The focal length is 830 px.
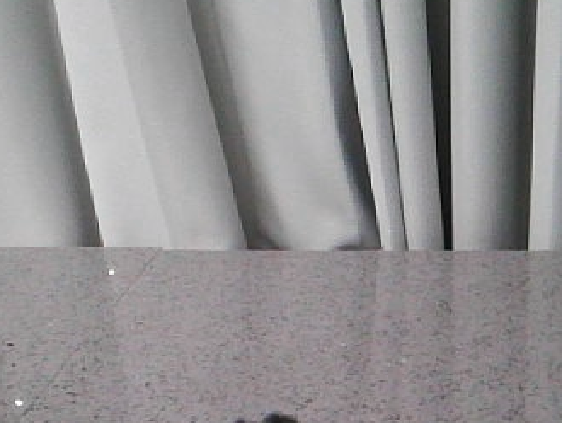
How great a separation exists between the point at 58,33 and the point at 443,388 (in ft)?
1.43

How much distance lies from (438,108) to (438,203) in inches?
3.01

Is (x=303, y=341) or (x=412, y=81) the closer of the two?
(x=303, y=341)

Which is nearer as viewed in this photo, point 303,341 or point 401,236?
point 303,341

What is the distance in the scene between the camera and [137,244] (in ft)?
2.37

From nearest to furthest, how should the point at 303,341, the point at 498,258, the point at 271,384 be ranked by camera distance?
1. the point at 271,384
2. the point at 303,341
3. the point at 498,258

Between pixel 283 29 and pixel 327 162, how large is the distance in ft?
0.37

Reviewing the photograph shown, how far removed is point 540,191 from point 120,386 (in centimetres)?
36.1

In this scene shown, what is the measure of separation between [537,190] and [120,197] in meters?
0.34

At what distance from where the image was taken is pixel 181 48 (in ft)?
2.19

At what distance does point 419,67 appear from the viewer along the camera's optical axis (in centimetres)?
64.7

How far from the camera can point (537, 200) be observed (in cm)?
66.9

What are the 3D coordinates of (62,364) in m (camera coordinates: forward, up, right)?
(0.545, -0.101, -0.145)

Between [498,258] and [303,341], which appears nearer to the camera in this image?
[303,341]

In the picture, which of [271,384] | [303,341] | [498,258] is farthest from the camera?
[498,258]

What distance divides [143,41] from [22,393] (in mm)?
287

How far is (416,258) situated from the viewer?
2.144 ft

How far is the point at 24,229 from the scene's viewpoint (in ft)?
2.43

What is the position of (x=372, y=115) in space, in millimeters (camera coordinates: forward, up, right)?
(659, 75, 71)

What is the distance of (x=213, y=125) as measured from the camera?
2.281 feet

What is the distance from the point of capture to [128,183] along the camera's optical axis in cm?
70.1

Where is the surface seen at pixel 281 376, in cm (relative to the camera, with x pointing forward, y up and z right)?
(50.7, -10.1, 0.1)

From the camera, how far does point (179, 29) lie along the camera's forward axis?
66.3 centimetres
